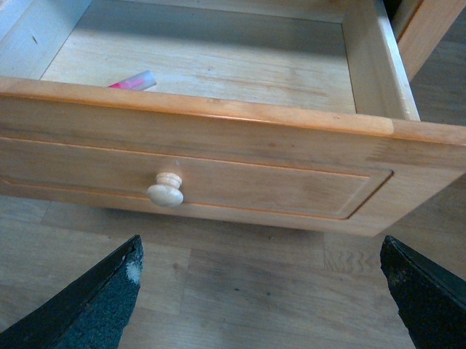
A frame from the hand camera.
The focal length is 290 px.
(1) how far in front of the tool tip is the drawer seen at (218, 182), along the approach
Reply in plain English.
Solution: Looking down the gripper's axis, the fingertips are behind the drawer seen at (218, 182) by 9.9 cm.
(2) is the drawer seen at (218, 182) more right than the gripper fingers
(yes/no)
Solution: no
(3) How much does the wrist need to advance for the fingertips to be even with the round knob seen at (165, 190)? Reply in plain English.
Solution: In the gripper's forward direction, the gap from the tips to the round knob seen at (165, 190) measures 8.7 cm.
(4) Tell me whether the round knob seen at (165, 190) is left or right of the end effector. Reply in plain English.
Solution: Relative to the end effector, the round knob seen at (165, 190) falls on the left.
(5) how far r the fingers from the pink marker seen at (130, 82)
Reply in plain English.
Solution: The separation between the fingertips and the pink marker seen at (130, 82) measures 24.7 cm.
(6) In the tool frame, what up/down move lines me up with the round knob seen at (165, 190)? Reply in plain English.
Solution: For the arm to point straight at the round knob seen at (165, 190), its up/down shift in gripper coordinates is 3.4 cm down.
